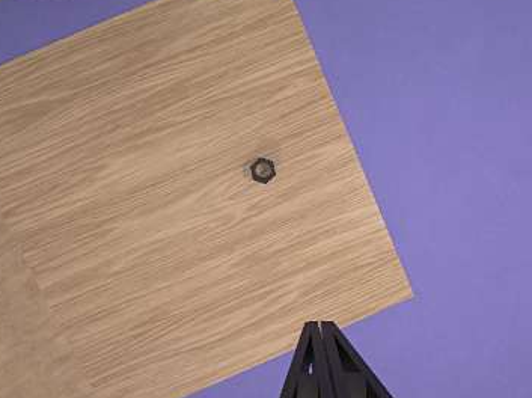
### How far forward along the approach axis does the nut sit relative to the gripper's fingertips?
About 298 millimetres

### In this wrist-cam shot, is the nut on the left or the right side of the fingers?
Left

### How far left or right should I steer the arm to line up with point 113,229?
200 millimetres left

### In the approach direction, what's the distance between the fingertips and point 113,229?
About 308 millimetres

### What vertical jog, in the end effector's frame, puts the fingertips in line with the nut?
28 millimetres up

